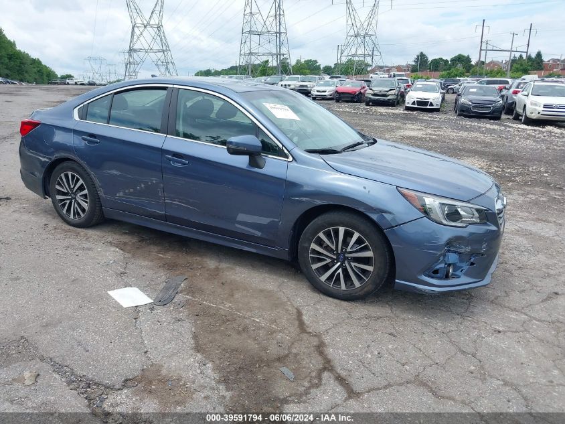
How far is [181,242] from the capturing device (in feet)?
16.5

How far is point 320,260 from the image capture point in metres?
3.92

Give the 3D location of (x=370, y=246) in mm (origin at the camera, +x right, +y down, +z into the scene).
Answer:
(668, 259, 3664)

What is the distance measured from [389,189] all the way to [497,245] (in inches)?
38.3

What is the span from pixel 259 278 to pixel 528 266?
266 centimetres

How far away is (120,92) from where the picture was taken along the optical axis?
492cm

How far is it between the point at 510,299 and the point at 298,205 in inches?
76.5

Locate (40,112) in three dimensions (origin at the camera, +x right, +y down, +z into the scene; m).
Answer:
(-2.74, -1.13, 5.46)

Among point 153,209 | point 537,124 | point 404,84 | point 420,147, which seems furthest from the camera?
point 404,84

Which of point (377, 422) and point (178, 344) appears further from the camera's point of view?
point (178, 344)

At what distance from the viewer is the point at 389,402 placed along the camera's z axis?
271 centimetres

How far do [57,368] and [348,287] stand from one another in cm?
212

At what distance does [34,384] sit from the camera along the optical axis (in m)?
2.74

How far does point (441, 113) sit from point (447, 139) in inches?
384

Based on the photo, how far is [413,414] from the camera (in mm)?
2623

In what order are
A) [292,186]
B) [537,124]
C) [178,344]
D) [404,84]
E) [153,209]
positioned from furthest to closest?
[404,84], [537,124], [153,209], [292,186], [178,344]

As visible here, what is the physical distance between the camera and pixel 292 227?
3.96 metres

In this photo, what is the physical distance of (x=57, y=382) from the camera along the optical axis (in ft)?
9.11

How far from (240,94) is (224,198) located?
38.1 inches

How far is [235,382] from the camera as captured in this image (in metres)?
2.84

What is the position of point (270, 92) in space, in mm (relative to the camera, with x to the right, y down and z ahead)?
(-122, -1180, 4754)

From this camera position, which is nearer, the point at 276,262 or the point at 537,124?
the point at 276,262

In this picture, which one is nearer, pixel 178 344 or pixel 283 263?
pixel 178 344
